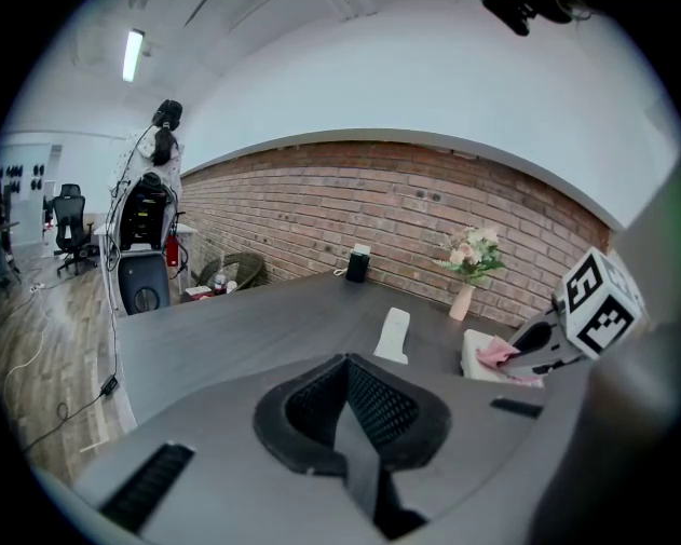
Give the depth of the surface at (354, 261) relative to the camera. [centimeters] 66.1
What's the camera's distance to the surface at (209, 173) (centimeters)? 141.3
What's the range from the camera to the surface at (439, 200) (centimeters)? 60.4
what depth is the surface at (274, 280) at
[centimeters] 105.1
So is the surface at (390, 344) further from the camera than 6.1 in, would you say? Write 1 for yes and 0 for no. 1
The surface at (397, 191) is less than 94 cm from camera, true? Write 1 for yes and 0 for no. 1
